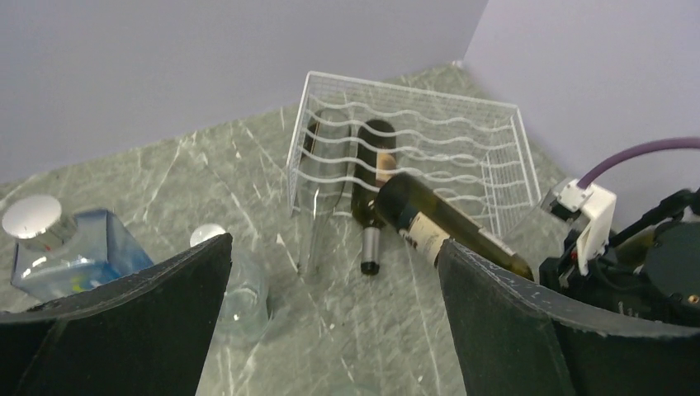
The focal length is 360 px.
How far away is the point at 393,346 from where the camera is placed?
517mm

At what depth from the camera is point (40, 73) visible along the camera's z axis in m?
0.491

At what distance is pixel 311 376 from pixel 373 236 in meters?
0.215

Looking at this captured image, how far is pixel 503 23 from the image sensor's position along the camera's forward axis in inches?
31.60

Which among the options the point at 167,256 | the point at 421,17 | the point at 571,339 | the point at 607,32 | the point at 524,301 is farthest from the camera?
the point at 421,17

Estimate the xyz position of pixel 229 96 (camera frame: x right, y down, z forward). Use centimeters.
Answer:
(-22.8, -19.6, 67.4)

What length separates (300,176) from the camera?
21.79 inches

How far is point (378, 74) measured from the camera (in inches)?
32.66

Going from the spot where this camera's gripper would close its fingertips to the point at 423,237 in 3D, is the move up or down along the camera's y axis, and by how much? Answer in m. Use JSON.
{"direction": "down", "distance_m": 0.026}

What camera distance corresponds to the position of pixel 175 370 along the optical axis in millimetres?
102

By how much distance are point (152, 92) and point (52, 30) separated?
149 mm

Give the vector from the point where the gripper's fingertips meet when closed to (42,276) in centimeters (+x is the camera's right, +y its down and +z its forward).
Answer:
(-21.0, 3.6, 9.8)

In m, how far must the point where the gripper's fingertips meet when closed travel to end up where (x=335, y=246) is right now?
0.448

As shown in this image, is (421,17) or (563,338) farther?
(421,17)

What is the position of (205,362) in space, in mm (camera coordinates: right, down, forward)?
(-191, 217, 473)

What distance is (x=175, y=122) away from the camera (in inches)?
25.93

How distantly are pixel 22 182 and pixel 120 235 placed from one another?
1.496 feet

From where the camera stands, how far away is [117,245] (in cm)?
28.7

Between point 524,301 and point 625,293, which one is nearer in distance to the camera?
point 524,301

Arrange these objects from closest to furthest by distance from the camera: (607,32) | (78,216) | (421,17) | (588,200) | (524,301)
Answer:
(524,301) → (78,216) → (588,200) → (607,32) → (421,17)

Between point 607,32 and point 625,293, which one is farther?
point 607,32

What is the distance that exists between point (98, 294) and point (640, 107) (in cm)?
81.7

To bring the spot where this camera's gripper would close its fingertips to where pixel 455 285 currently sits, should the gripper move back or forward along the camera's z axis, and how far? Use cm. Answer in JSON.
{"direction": "back", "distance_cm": 2.4}

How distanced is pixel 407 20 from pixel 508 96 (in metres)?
0.315

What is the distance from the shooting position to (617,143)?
0.682 metres

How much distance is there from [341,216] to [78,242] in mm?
413

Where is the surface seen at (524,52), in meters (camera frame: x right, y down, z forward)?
(0.390, -0.329, 0.785)
